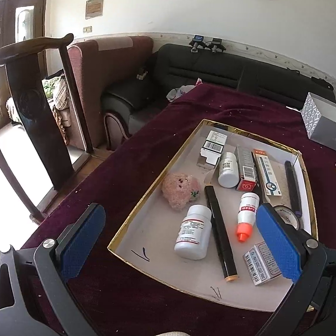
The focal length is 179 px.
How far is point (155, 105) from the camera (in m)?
1.298
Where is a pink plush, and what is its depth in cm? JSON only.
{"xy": [179, 190], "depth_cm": 22.1}
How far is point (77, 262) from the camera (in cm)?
6.5
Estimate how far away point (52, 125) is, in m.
0.456
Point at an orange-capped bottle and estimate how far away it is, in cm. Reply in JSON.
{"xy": [246, 215], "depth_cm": 20.3}
